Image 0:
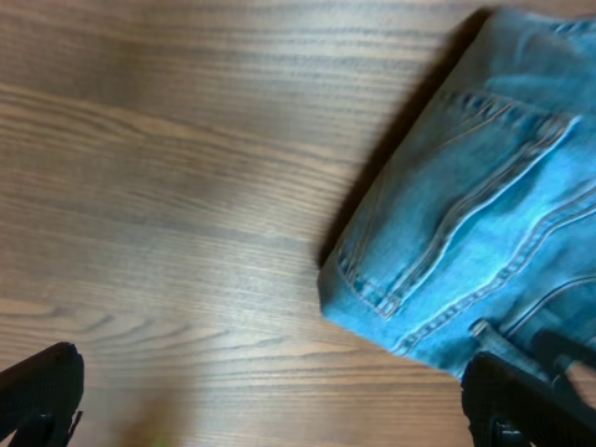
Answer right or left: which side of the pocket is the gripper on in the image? left
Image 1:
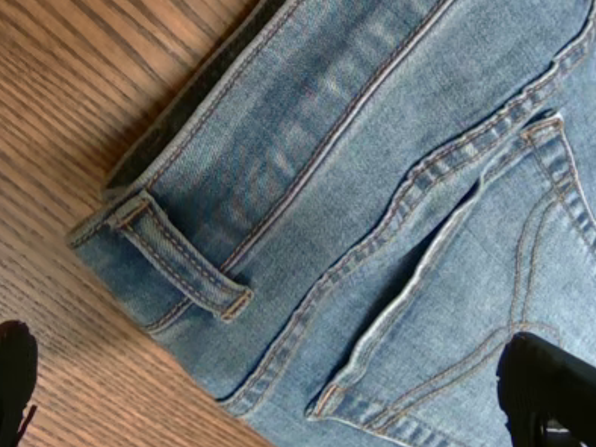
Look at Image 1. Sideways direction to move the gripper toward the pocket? right
